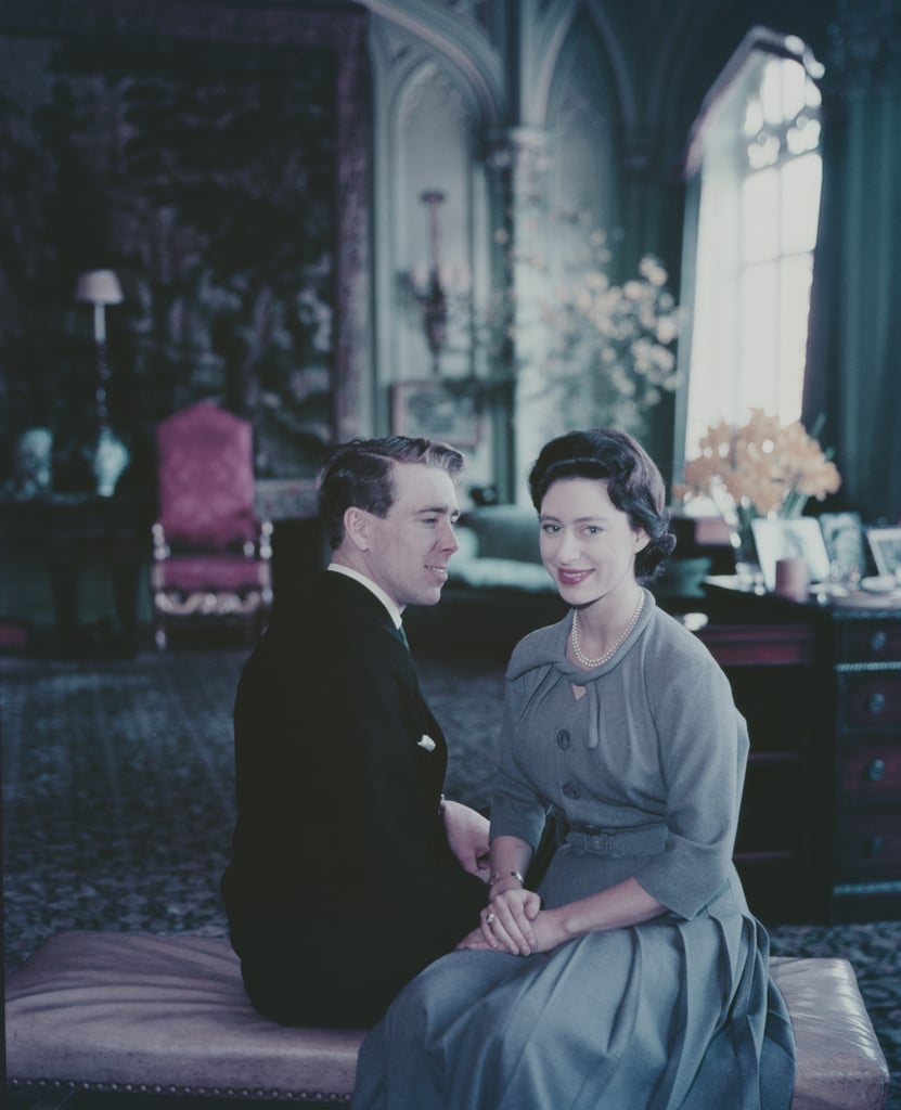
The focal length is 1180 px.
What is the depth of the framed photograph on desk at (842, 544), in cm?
357.2
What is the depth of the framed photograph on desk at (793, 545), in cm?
357.0
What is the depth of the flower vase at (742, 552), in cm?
357.2
